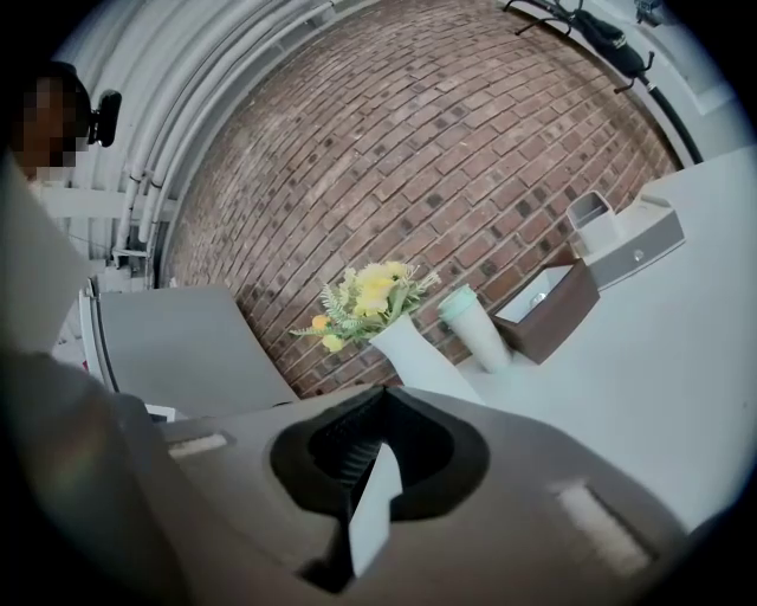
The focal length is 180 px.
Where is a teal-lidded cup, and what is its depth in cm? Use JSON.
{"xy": [474, 326], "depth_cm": 33.3}
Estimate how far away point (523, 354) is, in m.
0.31
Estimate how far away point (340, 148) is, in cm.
49.4
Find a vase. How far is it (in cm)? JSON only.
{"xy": [408, 348], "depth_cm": 26.3}
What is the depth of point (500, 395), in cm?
27.8
